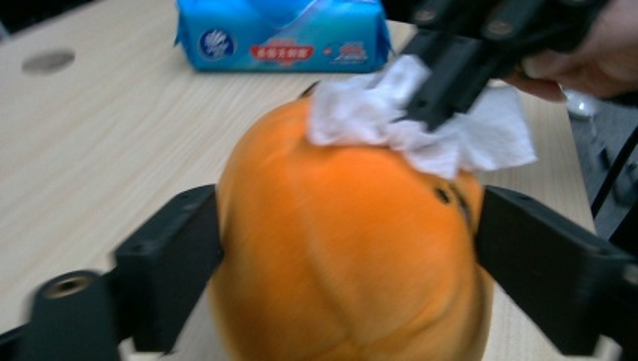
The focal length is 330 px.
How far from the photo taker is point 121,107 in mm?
293

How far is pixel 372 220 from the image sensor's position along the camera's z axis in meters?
0.090

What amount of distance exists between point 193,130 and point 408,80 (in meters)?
0.215

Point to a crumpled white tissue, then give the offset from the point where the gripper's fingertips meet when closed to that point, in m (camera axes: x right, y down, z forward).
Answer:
(420,125), offset (0.022, -0.024, -0.010)

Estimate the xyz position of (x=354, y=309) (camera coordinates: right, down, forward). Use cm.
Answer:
(1.0, 3.4, 8.5)

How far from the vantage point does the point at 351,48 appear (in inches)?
12.40

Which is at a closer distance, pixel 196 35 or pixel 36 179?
pixel 36 179

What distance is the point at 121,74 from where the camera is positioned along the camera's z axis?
330 millimetres

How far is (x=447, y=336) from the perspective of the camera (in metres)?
0.084

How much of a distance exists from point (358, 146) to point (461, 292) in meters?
0.049

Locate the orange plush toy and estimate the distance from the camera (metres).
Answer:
[346,248], 0.088 metres

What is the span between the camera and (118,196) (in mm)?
225

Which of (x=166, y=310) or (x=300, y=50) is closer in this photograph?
(x=166, y=310)

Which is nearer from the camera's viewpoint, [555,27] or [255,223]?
[255,223]

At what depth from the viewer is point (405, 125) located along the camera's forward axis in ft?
0.331

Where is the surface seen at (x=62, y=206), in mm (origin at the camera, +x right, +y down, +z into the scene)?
(-172, 18, 218)

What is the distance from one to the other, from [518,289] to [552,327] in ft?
0.034

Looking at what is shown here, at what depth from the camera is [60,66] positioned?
0.339 metres

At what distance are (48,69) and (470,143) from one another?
410 millimetres
